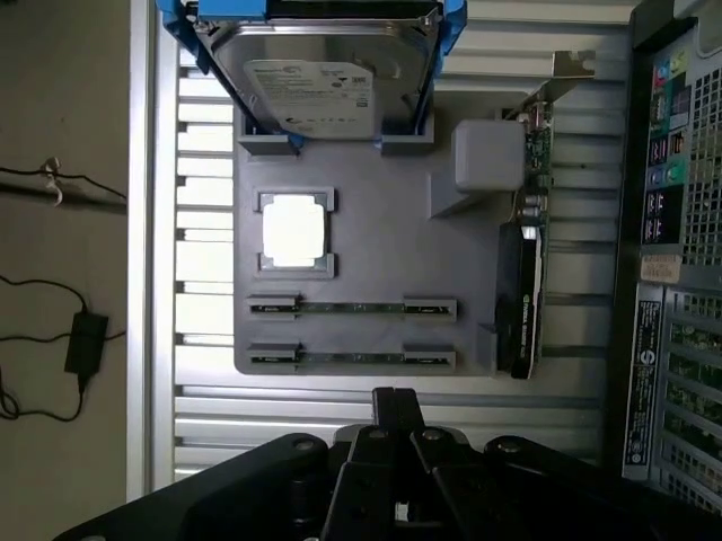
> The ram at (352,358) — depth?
About 32.6 centimetres.
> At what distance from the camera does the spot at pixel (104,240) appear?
About 121.4 centimetres.
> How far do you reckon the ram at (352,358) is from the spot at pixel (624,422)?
About 20.0 centimetres.
